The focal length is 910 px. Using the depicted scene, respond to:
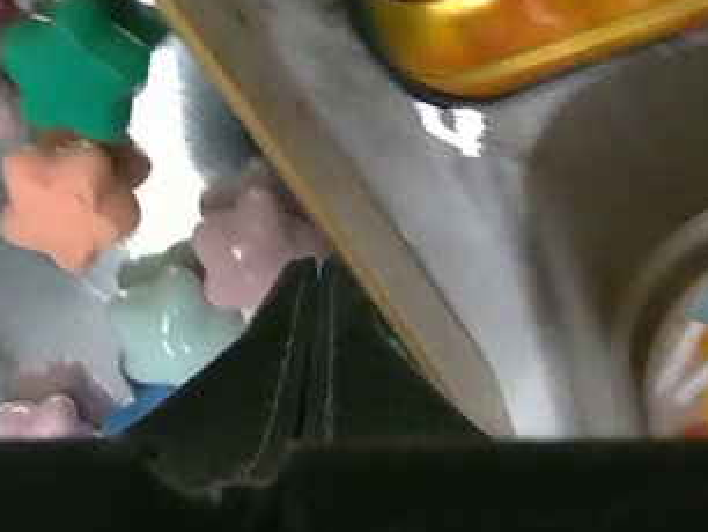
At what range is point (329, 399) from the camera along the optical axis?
0.300ft

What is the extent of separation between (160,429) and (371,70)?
9.4 centimetres

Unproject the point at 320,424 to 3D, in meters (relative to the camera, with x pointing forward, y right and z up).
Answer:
(0.085, -0.003, -0.014)

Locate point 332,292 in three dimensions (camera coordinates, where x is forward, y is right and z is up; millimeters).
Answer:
(127, -3, -3)

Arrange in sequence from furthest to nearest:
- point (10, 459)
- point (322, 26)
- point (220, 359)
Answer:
point (322, 26) → point (220, 359) → point (10, 459)

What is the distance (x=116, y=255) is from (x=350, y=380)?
0.089 m

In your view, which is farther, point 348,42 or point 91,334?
point 91,334

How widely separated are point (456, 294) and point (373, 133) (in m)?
0.040

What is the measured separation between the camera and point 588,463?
1.39 inches

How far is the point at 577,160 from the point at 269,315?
0.069 metres

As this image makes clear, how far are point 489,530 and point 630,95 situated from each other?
0.138 meters

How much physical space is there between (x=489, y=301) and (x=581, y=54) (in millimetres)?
87

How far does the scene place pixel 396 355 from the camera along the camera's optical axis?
0.104 metres

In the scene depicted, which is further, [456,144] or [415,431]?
[456,144]

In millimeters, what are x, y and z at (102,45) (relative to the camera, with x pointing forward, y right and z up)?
(136, -38, 34)

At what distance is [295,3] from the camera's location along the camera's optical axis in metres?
0.153

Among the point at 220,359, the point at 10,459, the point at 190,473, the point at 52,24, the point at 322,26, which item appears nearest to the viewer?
the point at 10,459

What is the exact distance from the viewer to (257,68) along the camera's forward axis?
149mm

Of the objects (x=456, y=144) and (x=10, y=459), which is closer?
(x=10, y=459)

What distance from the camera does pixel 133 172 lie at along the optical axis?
0.524 ft

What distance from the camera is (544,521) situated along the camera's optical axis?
0.034 metres

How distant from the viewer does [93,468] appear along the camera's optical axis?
1.41 inches

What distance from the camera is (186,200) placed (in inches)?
6.60
